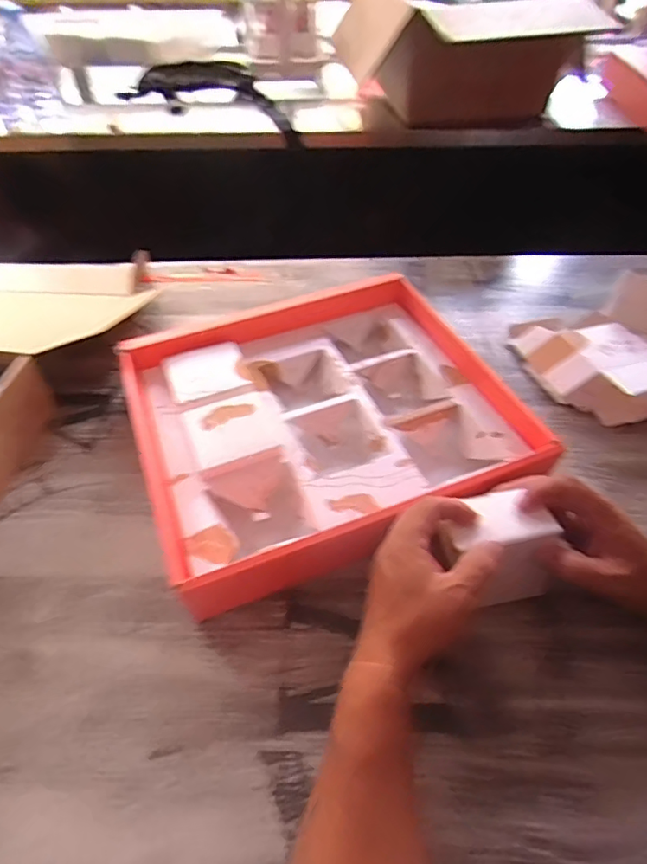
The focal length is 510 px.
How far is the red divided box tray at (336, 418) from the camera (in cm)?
57.0
